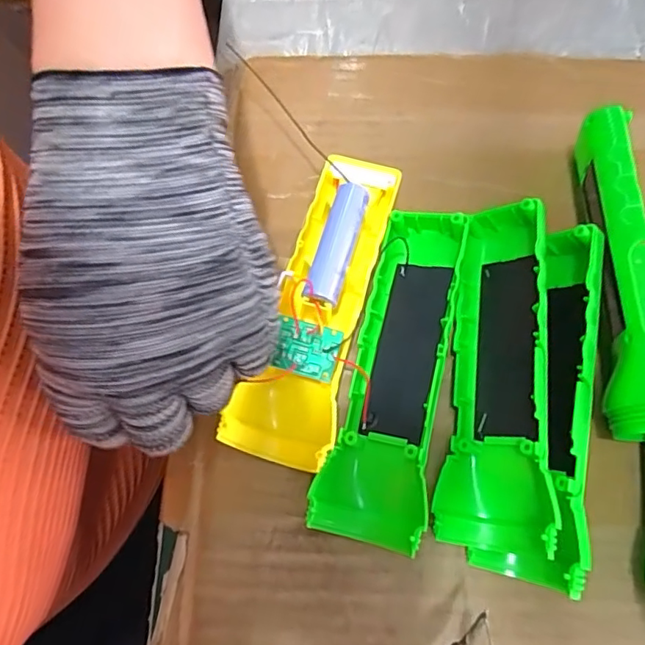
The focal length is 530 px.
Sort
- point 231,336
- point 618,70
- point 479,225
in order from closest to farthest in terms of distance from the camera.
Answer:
1. point 231,336
2. point 479,225
3. point 618,70

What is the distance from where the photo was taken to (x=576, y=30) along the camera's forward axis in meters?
0.330

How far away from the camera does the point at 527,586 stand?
0.245m

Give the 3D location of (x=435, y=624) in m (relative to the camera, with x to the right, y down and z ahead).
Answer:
(0.050, 0.133, 0.242)

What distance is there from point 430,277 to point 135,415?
16.2 centimetres

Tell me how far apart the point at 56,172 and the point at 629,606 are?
0.967 ft

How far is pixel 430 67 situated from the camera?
321 millimetres

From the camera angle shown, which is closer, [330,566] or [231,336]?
[231,336]

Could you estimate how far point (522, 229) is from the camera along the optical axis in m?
0.277

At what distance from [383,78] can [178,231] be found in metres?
0.205

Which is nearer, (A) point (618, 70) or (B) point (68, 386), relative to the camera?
(B) point (68, 386)

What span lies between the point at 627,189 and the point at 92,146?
0.234 metres

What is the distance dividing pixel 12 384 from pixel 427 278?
0.642 ft

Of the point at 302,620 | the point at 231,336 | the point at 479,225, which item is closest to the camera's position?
the point at 231,336

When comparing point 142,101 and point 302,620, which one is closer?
point 142,101

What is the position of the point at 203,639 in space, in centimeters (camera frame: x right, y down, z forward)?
(-5.3, 14.1, 24.3)

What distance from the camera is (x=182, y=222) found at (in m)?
0.176

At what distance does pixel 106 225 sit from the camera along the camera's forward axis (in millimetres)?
167

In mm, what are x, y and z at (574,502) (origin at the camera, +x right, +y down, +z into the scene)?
(101, 71, 216)

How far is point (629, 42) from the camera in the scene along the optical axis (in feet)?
1.073

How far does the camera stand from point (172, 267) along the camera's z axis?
172mm

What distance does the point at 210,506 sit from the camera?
25.8 centimetres

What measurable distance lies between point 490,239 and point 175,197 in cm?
17.8
